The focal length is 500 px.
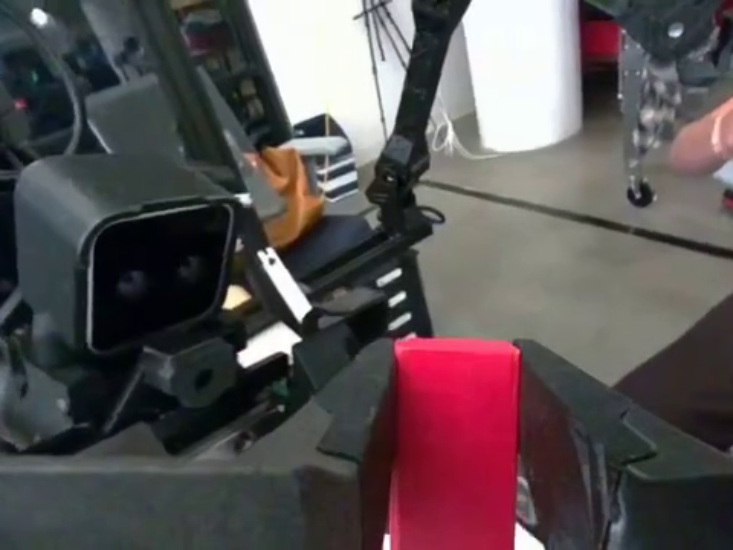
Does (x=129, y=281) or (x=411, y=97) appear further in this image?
(x=411, y=97)

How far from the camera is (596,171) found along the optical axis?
2.611 metres

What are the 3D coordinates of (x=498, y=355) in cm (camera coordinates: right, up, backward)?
(2.5, -1.5, -9.2)

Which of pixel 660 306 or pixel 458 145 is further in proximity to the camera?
pixel 458 145

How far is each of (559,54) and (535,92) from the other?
249 mm

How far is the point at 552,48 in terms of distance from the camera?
2861 mm

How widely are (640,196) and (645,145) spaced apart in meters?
0.270

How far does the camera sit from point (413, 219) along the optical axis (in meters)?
0.786

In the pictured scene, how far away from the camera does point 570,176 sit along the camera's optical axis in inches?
104.92

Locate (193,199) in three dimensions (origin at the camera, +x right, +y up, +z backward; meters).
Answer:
(-0.049, 0.022, -0.144)

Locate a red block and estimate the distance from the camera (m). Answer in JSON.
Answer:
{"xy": [455, 436], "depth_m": 0.094}

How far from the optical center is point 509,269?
6.805ft

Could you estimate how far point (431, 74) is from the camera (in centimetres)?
66.4

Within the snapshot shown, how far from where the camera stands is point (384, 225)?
0.803m

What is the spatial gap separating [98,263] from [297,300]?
0.521m

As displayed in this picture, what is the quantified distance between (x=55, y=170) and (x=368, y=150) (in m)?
3.551

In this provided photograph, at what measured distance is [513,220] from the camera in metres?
2.412

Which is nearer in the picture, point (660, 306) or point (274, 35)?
point (660, 306)
